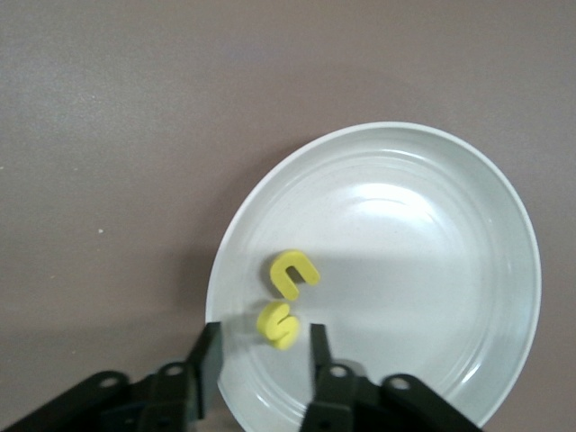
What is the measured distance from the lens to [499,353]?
8.61 inches

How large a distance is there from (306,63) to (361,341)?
0.544 feet

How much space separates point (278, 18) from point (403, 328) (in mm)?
196

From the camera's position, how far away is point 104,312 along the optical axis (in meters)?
0.18

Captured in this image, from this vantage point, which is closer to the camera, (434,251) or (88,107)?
(88,107)

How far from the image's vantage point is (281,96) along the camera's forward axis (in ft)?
0.63

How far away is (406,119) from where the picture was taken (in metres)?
0.21

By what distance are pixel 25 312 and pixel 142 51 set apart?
0.14 meters

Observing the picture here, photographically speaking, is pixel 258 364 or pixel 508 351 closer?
pixel 258 364

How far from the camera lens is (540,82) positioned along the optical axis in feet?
0.75

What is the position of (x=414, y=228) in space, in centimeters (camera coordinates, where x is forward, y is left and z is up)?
(21.1, -7.5, -0.6)

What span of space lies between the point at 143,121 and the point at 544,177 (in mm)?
257

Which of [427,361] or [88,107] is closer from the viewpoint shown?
[88,107]

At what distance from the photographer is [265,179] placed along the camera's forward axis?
6.69 inches

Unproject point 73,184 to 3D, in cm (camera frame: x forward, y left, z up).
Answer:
(17.4, 10.9, 1.6)

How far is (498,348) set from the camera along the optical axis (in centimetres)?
21.9

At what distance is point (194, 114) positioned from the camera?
18.4 centimetres

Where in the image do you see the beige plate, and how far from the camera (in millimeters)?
(432, 234), 214 millimeters
